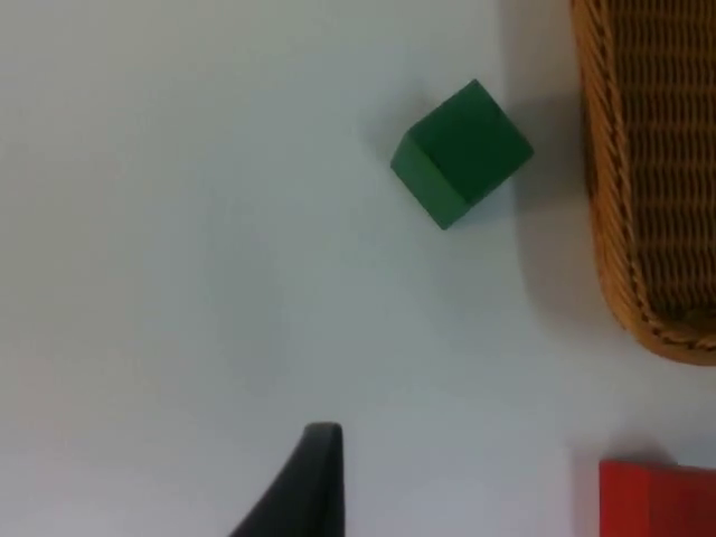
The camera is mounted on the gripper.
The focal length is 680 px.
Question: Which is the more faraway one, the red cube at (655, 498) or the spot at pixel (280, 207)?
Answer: the spot at pixel (280, 207)

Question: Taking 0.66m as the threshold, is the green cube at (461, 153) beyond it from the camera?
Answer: nope

